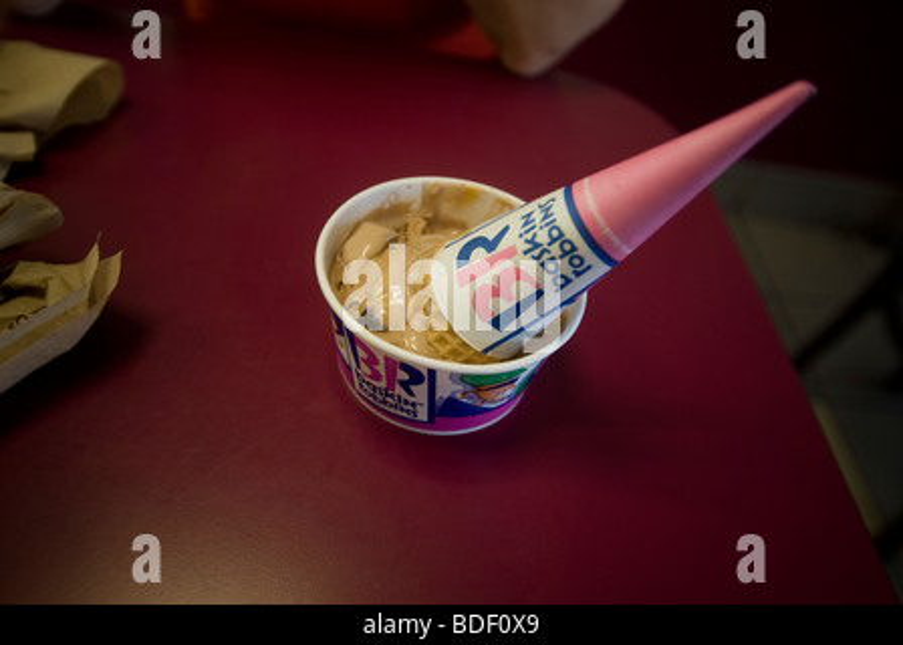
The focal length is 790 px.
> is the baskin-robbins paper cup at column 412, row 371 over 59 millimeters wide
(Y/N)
Y
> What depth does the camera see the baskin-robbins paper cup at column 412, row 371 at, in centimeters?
25.7 centimeters
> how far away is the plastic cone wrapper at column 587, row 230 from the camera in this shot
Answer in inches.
9.6 inches
